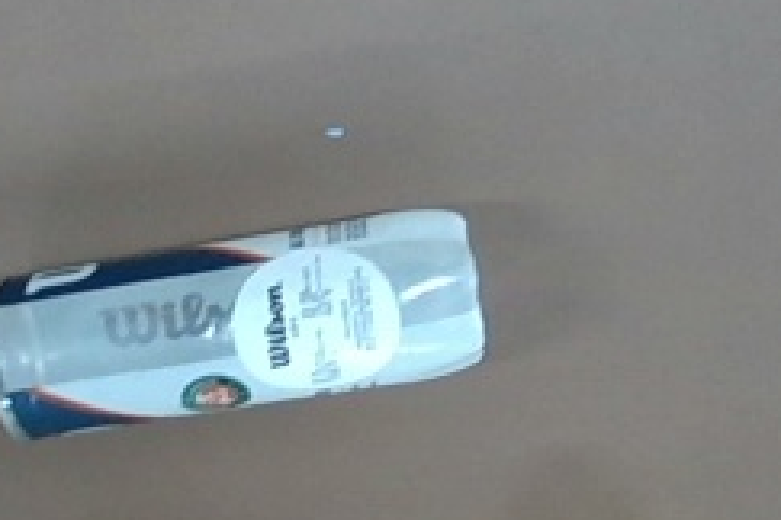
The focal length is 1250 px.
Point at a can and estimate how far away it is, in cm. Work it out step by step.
Position in the image: (303, 312)
Opposite edges: (218, 242), (244, 407)
Size in pixels = √((244 - 218)² + (407 - 242)²) = 167 px
Physical size ≈ 7.2 cm
Depth = focal length · physical size / size in pixels = 1250 · 7.2 / 167 = 53.9 cm
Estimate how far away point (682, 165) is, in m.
0.563
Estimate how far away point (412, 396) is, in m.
0.600
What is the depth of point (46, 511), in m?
0.623
